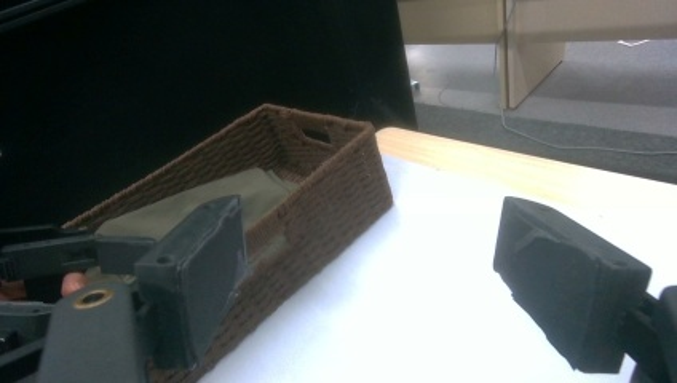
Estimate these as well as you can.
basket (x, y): (336,198)
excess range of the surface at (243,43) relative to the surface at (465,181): 0.784 meters
